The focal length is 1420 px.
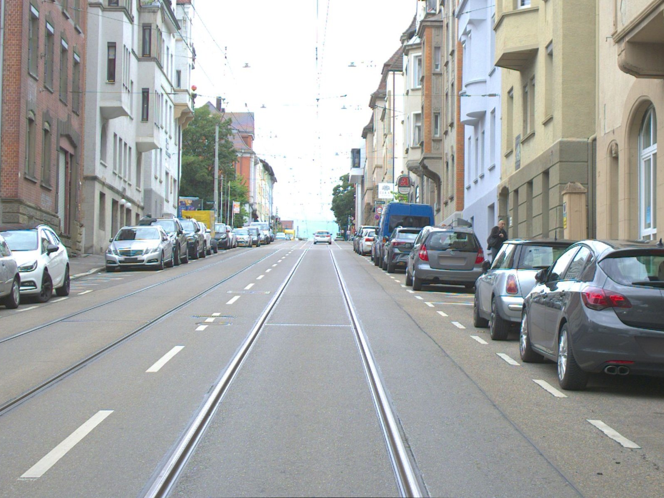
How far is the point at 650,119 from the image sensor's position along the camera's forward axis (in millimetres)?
26635

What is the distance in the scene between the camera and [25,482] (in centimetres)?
847

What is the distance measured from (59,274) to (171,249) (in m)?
18.7

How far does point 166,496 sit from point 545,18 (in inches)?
1246

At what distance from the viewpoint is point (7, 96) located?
143 feet

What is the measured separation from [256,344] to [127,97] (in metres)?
42.5

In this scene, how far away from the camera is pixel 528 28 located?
38.4m

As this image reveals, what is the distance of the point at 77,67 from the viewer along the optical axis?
5130cm

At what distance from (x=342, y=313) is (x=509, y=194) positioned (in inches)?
860

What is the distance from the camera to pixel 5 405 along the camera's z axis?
38.8ft

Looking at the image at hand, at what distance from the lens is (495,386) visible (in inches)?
544

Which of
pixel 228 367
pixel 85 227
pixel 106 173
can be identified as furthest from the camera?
pixel 106 173

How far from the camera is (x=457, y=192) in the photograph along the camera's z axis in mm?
65506

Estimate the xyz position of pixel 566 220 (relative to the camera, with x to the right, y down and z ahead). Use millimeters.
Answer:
(5721, -695, 34719)

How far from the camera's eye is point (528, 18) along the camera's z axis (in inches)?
1514

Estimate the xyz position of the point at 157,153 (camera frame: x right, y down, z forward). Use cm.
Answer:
(-954, -519, 7788)

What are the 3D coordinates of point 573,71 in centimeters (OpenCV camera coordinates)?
(582, -424, 3427)

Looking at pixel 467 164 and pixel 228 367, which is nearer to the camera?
pixel 228 367

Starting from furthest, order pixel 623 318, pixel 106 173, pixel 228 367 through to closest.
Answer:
pixel 106 173, pixel 228 367, pixel 623 318

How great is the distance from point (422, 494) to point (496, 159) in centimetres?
4336

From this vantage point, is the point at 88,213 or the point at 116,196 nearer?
the point at 88,213

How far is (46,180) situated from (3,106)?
10.3ft

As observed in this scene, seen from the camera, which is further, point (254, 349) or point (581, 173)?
point (581, 173)
